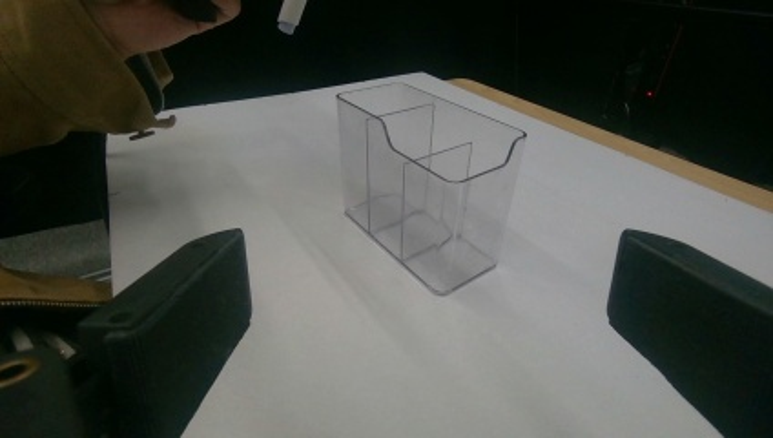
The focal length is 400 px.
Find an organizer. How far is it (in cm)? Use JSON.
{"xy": [429, 187], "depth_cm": 22.8}
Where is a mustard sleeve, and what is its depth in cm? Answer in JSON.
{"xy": [64, 62], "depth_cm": 28.2}
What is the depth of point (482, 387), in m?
0.208
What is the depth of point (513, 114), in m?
0.562
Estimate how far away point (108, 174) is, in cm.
38.4
